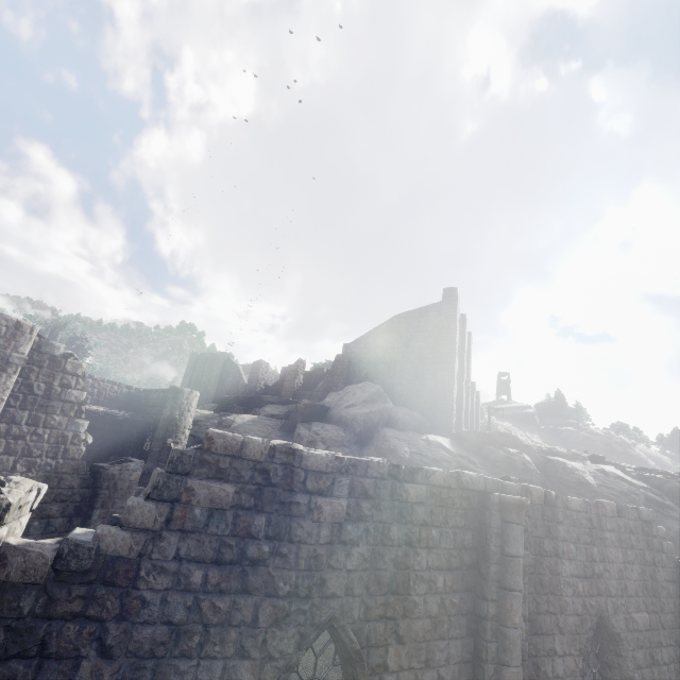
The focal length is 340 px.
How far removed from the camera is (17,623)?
4.38 metres

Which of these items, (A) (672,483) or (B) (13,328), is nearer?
(B) (13,328)

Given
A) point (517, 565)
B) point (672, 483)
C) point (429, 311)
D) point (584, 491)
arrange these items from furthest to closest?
1. point (429, 311)
2. point (672, 483)
3. point (584, 491)
4. point (517, 565)

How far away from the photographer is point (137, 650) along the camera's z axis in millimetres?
4824

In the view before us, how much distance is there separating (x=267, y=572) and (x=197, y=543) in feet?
4.26

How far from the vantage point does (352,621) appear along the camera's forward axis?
20.4ft

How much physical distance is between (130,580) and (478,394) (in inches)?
1736

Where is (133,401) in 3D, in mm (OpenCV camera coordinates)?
(-13923, 4116, 22906)

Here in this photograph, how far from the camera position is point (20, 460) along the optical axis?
1102 centimetres

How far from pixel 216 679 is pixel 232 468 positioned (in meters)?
3.00

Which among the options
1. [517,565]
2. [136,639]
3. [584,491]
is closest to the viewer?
[136,639]

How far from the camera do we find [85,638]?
4.62m

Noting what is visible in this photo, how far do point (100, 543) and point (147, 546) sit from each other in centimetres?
62

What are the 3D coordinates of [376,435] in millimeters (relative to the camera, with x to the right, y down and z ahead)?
(2227, 5777, 20656)

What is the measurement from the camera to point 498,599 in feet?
24.4

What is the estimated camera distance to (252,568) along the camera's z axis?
5.69 m

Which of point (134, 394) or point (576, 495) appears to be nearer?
point (576, 495)

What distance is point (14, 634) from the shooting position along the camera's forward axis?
4.34 metres

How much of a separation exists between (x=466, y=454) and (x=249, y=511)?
56.2 ft

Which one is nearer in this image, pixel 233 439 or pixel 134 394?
pixel 233 439

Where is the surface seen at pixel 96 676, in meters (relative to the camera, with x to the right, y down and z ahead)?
(-3.28, 4.52, 4.57)

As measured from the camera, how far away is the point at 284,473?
6.27 metres

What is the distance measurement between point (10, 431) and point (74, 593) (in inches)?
363
